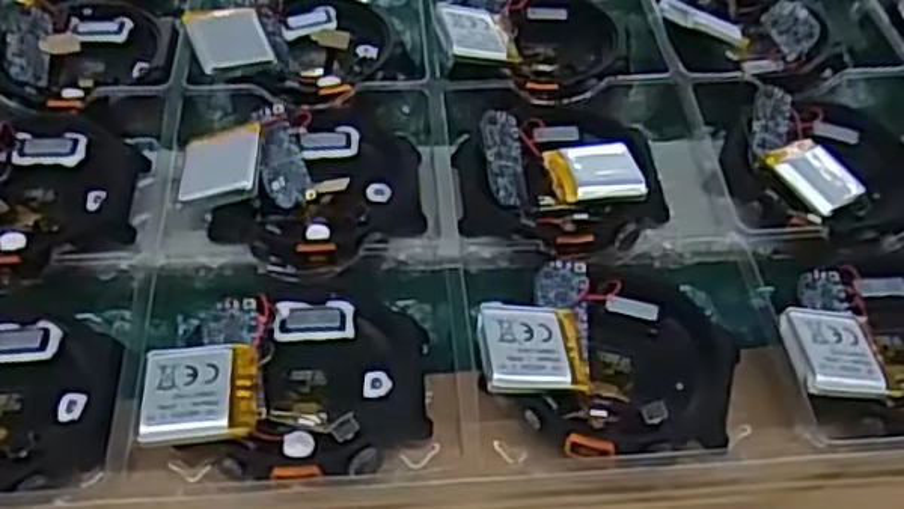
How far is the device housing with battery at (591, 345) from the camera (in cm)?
20.8
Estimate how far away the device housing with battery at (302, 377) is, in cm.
20.3
